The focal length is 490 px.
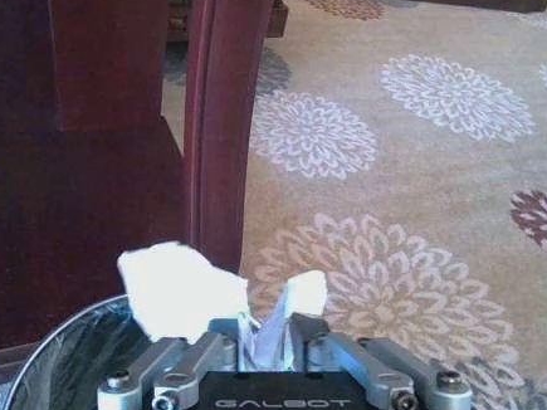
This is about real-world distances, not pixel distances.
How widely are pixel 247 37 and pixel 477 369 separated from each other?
0.618 meters

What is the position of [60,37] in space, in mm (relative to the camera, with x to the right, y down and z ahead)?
(-333, -263, 752)

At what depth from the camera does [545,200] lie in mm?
1134

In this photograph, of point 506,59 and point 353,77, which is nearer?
point 353,77

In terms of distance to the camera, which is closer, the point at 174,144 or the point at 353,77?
the point at 174,144

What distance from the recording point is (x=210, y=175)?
1.871ft

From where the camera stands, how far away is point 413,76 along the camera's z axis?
1462mm

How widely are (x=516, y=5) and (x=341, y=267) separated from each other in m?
1.759

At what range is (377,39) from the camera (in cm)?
161.0

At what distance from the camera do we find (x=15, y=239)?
688mm

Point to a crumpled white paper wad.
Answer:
(179,287)

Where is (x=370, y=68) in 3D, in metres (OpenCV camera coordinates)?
(0.277, -0.394, 1.445)

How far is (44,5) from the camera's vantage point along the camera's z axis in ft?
2.343

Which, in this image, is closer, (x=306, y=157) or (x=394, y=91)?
(x=306, y=157)

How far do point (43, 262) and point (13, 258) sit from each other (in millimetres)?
42

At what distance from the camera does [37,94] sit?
2.620 feet

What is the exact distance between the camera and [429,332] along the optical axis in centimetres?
80.8

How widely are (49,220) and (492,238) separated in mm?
824
